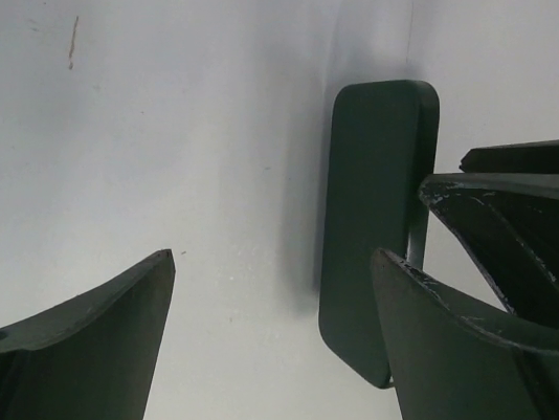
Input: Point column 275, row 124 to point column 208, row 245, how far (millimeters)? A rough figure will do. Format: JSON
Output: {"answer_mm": 84}
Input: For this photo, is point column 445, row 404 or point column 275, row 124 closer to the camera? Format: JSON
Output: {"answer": "point column 445, row 404"}
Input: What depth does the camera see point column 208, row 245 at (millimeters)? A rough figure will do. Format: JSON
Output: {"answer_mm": 245}
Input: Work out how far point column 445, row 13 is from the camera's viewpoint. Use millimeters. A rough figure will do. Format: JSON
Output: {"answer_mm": 283}
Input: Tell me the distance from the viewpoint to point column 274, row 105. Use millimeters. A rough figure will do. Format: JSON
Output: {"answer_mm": 245}
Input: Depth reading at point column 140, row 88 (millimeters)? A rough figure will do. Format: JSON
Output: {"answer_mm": 213}
